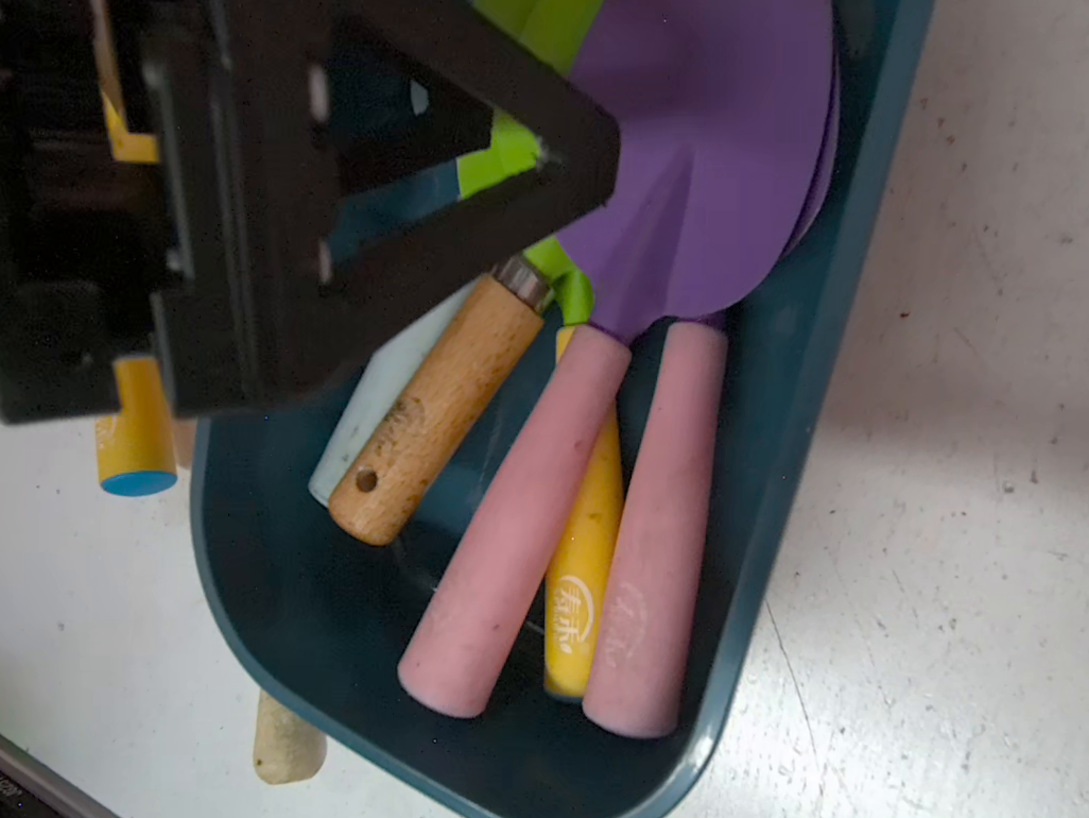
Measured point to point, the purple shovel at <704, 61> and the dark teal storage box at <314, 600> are 18.4 cm apart.
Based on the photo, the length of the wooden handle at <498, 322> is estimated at 8.1 cm.
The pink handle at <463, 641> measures 2.3 cm across.
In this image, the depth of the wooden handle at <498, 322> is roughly 20.4 cm.
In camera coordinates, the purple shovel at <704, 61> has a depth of 18.5 cm.
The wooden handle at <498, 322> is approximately 2.1 cm in width.
